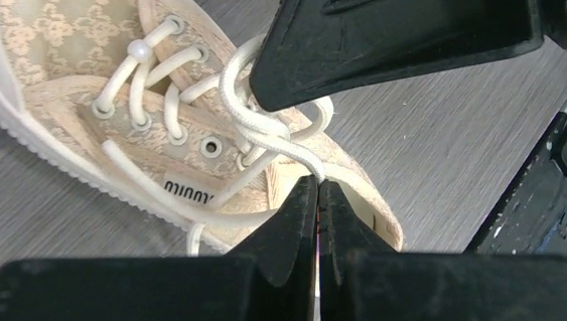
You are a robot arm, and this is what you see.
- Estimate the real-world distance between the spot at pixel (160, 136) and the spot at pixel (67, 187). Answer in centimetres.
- 7.2 centimetres.
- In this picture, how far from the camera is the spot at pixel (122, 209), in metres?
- 0.238 metres.
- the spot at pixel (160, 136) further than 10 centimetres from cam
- Yes.
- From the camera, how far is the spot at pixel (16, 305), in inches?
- 1.4 inches.
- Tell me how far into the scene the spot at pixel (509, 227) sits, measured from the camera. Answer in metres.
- 0.355 metres.
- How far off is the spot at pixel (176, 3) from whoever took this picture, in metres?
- 0.195 metres.
